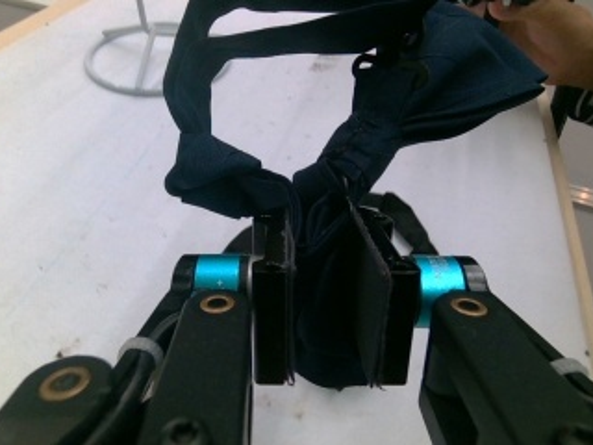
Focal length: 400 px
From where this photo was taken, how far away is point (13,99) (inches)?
12.6 in.
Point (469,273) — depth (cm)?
8.4 cm.
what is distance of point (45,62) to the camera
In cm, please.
36.0 cm.
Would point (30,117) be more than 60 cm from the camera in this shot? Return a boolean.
False
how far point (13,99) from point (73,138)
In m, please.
0.080 m.
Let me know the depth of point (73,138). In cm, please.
29.5 cm.
